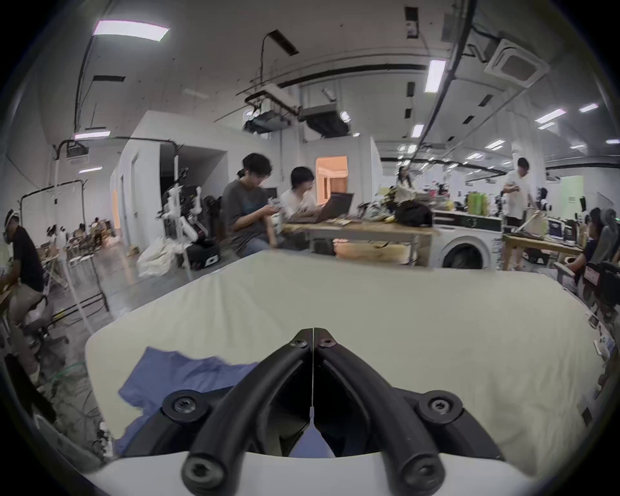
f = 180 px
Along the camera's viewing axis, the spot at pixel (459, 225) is 0.96 metres out.
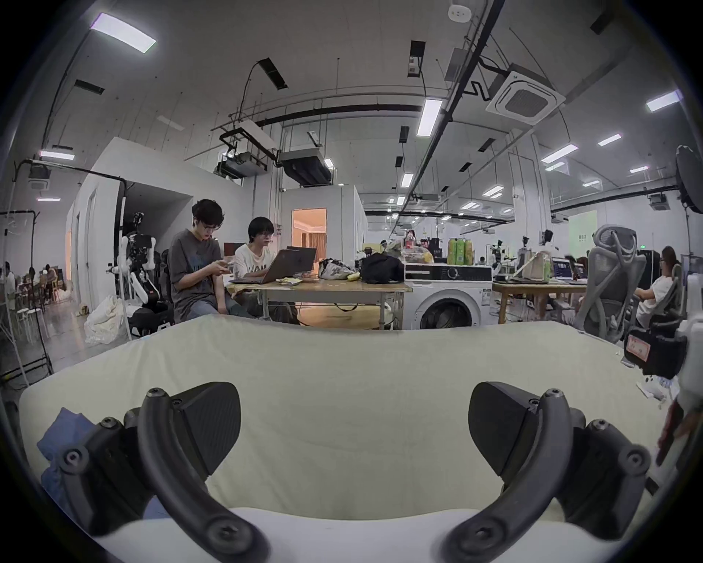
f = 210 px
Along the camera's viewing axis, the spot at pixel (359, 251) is 6.76 metres out.
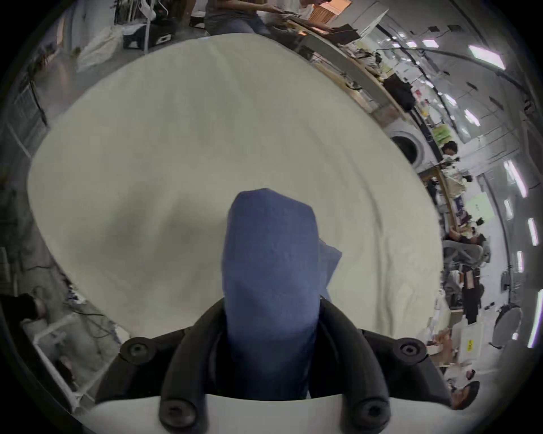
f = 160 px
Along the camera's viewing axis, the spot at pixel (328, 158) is 0.34 metres out.
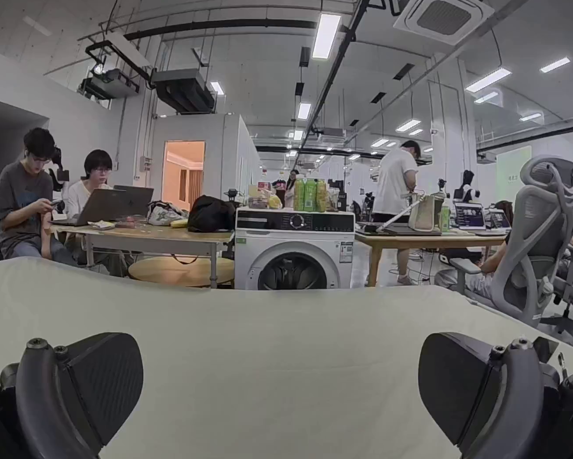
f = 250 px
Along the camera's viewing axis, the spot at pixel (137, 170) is 5.23 metres out.
